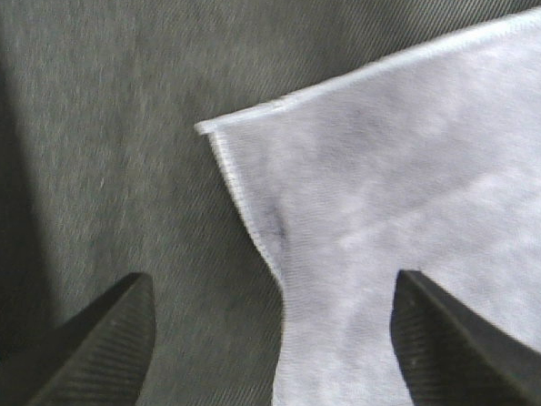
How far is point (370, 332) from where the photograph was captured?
8.59 inches

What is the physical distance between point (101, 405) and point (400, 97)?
187 mm

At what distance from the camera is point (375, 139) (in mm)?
221

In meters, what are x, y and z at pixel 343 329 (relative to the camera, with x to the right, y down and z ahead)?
(0.035, 0.061, 0.220)

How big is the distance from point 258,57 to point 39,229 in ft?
0.48

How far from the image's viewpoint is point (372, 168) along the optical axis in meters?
0.22

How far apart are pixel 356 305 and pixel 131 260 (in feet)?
0.38

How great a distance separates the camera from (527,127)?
0.21 metres

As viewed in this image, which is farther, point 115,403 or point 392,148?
point 392,148

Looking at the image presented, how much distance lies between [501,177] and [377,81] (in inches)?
2.95

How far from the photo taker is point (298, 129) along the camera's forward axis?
225mm

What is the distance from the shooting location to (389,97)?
0.22 metres

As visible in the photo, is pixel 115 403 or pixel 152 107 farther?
pixel 152 107

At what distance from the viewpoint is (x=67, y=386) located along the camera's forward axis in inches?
2.87

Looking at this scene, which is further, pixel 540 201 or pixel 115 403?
pixel 540 201

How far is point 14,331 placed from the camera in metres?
0.24

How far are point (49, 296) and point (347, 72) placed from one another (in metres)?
0.19

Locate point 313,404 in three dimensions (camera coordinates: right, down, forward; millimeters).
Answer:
(20, 96, 220)

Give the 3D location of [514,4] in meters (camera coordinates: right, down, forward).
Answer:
(0.119, -0.097, 0.217)

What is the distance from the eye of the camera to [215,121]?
0.23 meters

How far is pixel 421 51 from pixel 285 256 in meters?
0.12
